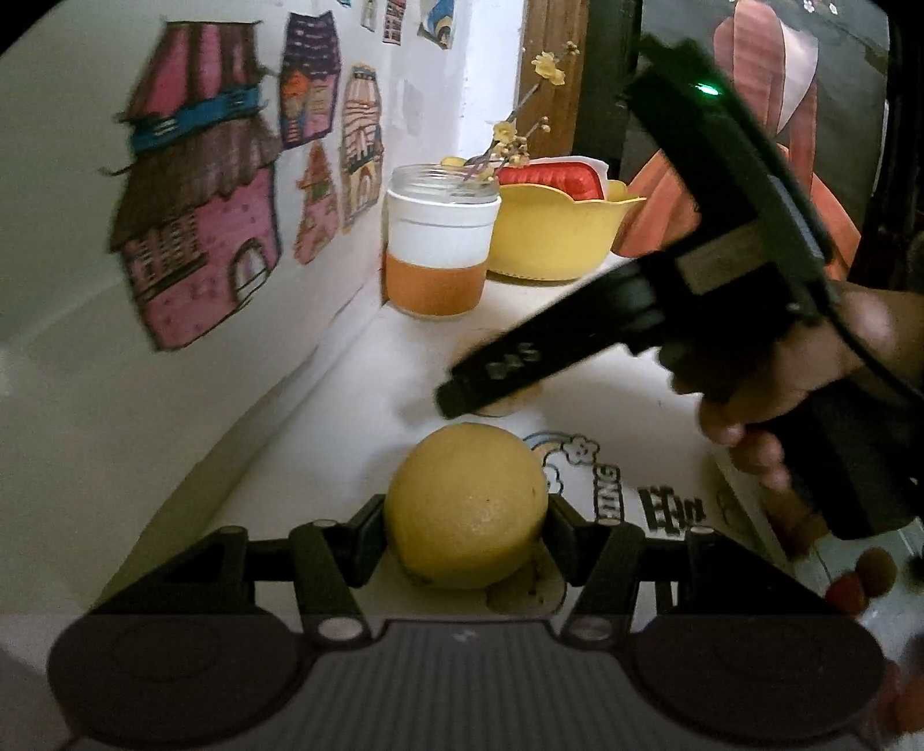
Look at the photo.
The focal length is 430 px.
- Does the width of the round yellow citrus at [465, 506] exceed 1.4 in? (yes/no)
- yes
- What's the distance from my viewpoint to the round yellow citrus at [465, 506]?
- ~4.7 in
